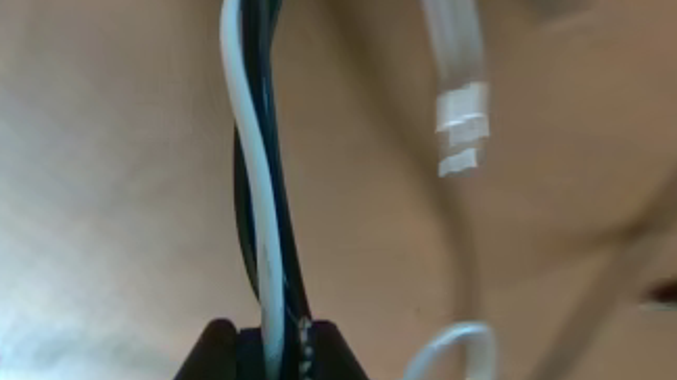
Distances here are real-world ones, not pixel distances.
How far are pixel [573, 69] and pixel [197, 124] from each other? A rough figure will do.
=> about 15 cm
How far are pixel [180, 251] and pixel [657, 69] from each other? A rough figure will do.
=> about 21 cm
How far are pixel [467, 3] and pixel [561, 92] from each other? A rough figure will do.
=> about 5 cm
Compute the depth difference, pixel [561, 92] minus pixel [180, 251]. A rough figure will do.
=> about 4 cm
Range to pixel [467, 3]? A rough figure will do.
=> about 26 cm
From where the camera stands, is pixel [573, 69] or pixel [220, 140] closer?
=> pixel [220, 140]
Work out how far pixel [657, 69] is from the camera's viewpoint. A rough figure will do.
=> about 29 cm
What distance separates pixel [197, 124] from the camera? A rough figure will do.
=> about 23 cm
